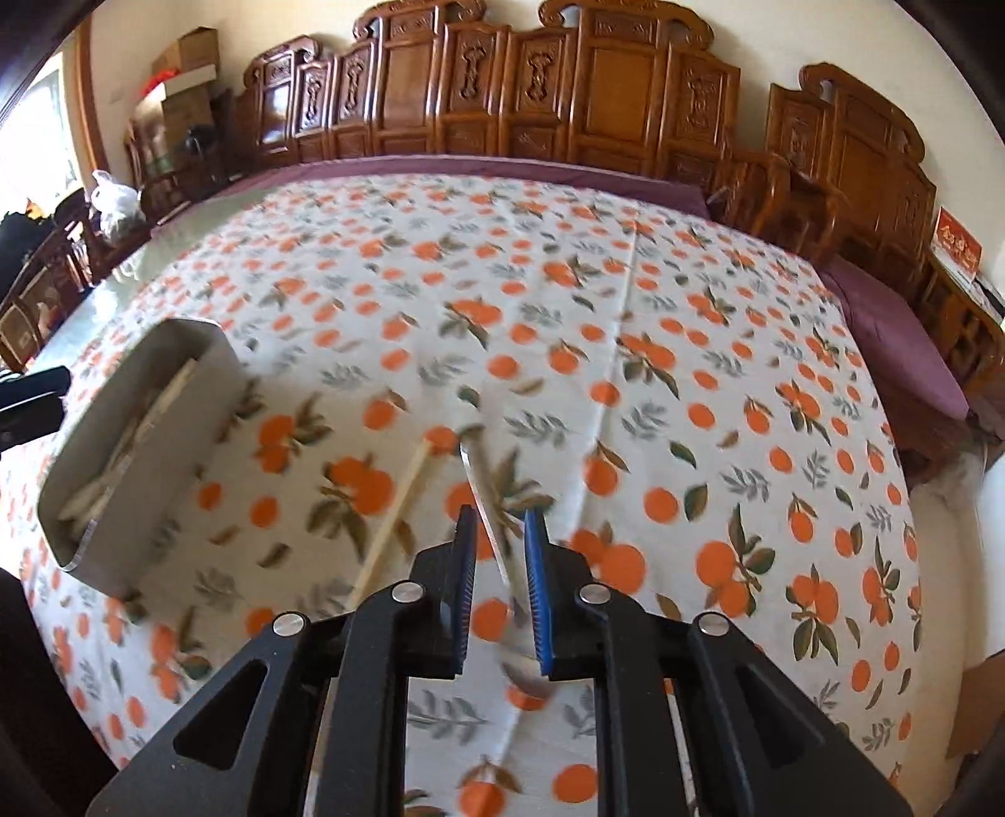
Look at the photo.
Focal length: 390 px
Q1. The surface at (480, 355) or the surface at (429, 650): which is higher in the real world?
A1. the surface at (429, 650)

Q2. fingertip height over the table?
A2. about 5.9 centimeters

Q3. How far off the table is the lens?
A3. about 18.4 centimeters

